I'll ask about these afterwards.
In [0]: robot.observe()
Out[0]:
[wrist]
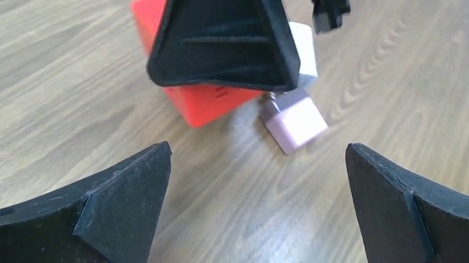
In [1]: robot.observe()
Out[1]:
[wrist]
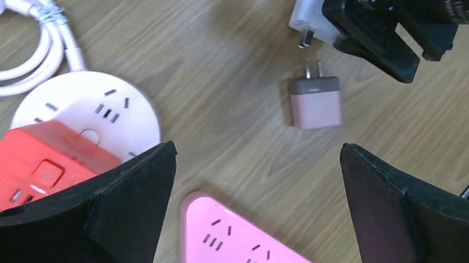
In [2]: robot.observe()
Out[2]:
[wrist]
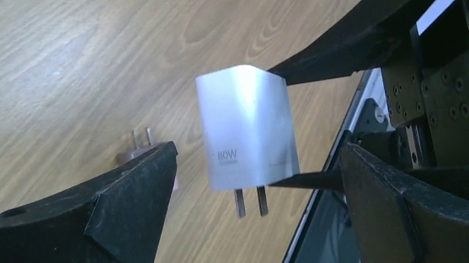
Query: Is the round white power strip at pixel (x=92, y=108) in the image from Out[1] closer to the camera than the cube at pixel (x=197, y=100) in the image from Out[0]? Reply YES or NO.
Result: NO
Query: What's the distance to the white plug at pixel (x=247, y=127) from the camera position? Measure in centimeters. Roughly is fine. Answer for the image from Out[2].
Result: 15
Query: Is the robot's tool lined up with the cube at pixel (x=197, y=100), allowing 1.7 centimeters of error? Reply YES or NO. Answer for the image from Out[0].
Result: NO
